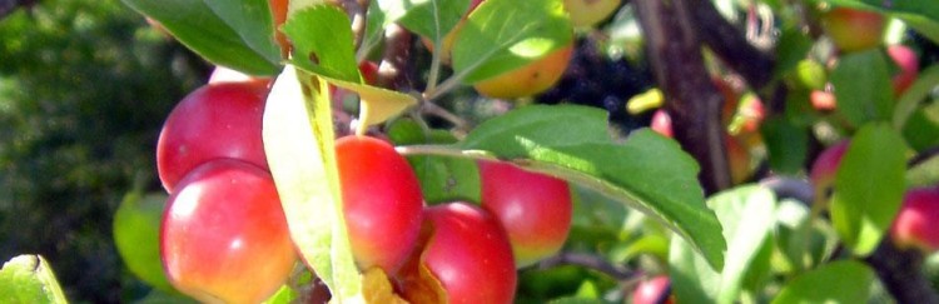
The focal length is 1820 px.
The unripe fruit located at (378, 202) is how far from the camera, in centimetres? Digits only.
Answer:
37.9
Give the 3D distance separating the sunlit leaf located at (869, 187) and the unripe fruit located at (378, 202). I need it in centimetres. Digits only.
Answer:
25.4
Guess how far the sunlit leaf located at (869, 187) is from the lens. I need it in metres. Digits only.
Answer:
0.586
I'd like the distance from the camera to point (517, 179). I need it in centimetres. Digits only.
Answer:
45.6
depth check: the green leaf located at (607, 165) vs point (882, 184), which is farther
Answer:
point (882, 184)
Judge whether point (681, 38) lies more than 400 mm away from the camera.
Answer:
Yes.
